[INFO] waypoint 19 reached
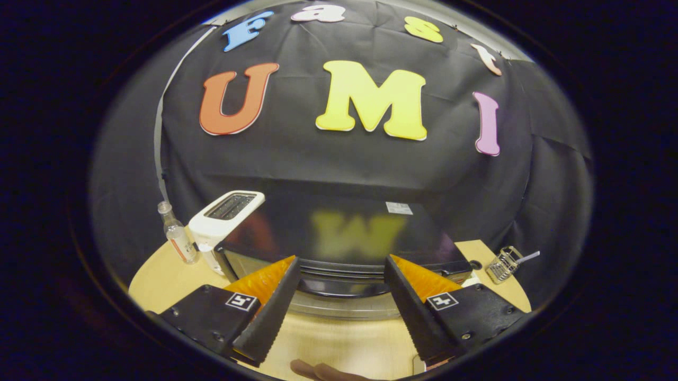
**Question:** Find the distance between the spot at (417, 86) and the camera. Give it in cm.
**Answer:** 42.1cm

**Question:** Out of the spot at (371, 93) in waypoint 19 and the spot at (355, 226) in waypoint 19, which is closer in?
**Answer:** the spot at (355, 226) in waypoint 19

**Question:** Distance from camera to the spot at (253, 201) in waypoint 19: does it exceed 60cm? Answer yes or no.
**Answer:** no

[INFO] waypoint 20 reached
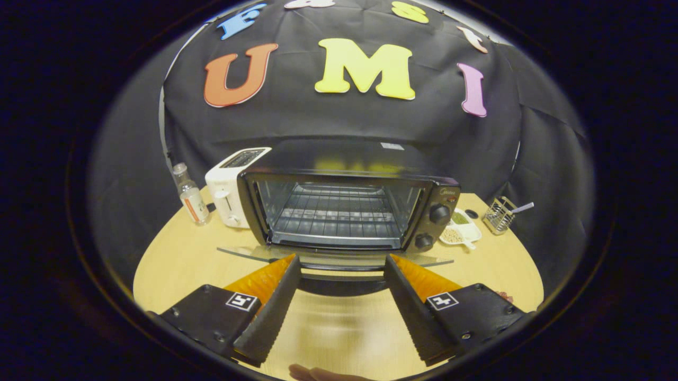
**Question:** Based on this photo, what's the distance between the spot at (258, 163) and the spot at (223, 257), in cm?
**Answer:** 25.2cm

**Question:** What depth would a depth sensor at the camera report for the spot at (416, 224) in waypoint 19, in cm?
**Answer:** 25.8cm

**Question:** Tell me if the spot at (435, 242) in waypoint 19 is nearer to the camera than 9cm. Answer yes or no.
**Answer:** no

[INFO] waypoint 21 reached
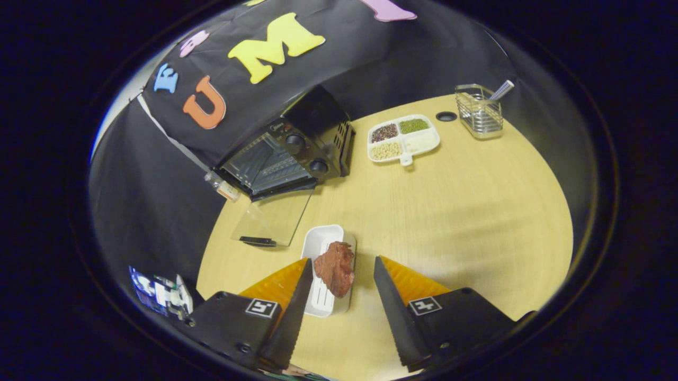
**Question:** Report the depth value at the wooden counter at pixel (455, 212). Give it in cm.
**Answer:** 20.1cm

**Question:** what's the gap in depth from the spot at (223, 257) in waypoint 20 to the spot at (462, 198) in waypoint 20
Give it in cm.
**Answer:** 26.2cm

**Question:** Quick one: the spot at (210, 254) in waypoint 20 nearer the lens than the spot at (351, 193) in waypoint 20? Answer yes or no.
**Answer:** yes

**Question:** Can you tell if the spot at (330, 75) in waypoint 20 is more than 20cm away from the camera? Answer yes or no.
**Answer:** yes

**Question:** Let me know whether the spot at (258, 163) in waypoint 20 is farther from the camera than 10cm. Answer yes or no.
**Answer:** yes

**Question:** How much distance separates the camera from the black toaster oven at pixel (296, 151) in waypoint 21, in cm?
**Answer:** 28.6cm

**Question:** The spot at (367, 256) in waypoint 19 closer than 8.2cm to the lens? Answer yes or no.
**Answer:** no

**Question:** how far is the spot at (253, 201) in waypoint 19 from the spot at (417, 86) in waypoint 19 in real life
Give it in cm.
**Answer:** 63.7cm

